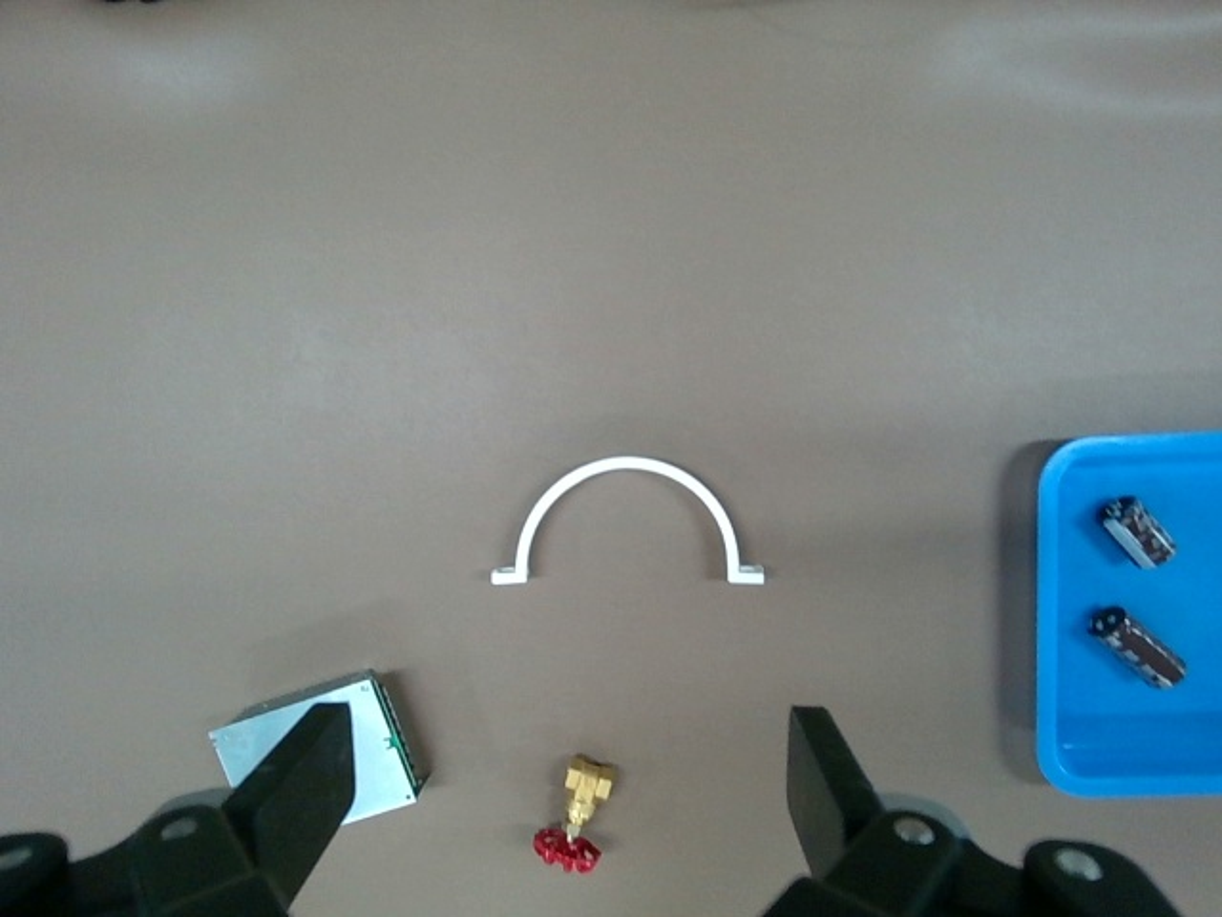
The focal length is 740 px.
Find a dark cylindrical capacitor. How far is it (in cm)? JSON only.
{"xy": [1114, 625], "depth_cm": 52.8}
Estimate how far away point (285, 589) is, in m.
0.568
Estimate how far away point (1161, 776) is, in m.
0.534
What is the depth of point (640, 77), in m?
0.530
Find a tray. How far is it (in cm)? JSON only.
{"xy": [1114, 736], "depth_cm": 55.8}
